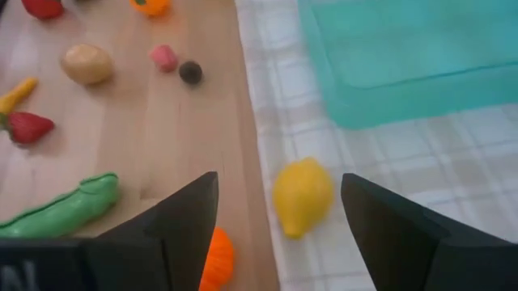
Q1. In the camera frame (x right, y down, z forward), what are the coordinates of the lemon if the origin is placed at the point where the gripper's fingertips meet? Use inches.
A1. (0.8, 0.4, 2.6)

